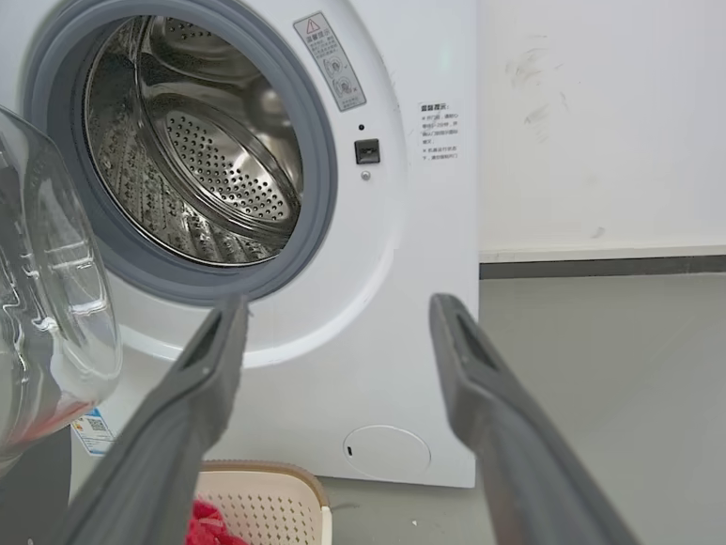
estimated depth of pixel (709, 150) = 95.2 centimetres
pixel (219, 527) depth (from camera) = 56.2 centimetres
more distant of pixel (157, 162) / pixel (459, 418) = pixel (157, 162)
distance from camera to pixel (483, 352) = 9.7 centimetres
